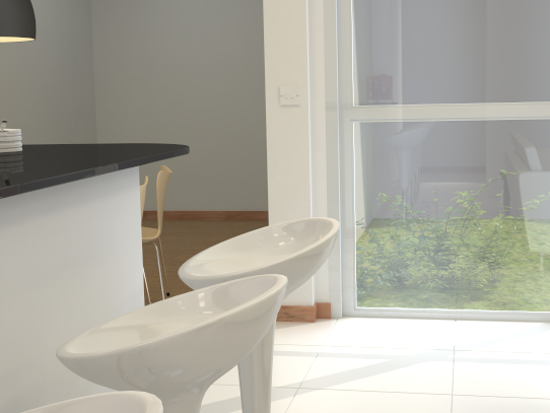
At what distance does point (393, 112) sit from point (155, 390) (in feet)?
12.7

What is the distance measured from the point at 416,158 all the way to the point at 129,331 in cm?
366

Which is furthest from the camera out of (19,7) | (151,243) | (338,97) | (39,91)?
(39,91)

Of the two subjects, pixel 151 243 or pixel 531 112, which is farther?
pixel 151 243

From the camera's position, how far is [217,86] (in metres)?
9.62

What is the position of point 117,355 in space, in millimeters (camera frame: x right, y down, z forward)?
(-265, 251, 1519)

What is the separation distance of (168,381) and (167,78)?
27.5ft

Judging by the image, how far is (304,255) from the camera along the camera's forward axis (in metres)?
2.25

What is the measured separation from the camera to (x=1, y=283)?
71.3 inches

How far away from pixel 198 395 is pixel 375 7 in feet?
12.8

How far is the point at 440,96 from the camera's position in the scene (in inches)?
205

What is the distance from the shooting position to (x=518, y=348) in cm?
472

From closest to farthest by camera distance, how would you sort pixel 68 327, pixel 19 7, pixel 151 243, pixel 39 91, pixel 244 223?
pixel 68 327 < pixel 19 7 < pixel 151 243 < pixel 39 91 < pixel 244 223

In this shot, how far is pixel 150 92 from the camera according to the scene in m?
9.79

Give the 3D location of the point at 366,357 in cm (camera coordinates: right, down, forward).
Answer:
(47, 78, 463)

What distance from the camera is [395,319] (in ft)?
17.7

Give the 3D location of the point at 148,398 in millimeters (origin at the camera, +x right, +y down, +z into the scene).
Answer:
(-152, 231, 1088)

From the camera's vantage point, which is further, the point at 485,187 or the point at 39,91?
the point at 39,91

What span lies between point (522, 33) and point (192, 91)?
5173 mm

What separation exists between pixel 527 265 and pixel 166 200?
5.40m

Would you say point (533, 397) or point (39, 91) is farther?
point (39, 91)

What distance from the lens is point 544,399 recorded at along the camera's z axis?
13.0 ft

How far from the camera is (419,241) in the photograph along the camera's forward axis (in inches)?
210
